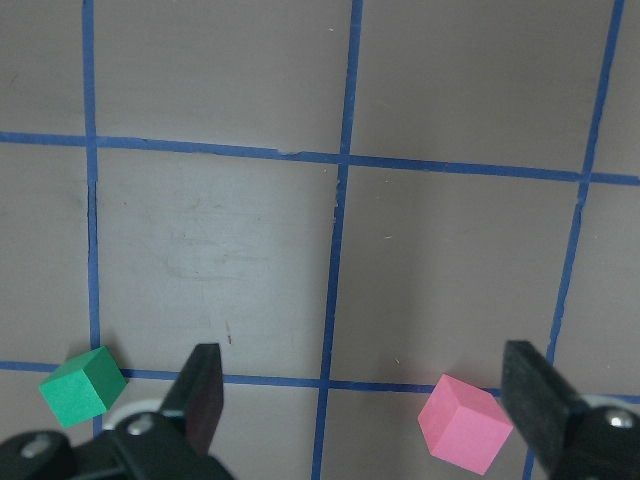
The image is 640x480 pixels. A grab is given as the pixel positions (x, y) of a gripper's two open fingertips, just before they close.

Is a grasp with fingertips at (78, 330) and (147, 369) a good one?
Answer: No

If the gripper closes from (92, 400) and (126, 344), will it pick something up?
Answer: No

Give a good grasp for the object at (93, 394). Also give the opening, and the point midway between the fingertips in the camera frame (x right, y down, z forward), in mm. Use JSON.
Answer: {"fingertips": [[55, 360], [120, 403]], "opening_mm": 76, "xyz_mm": [-240, 144, 468]}

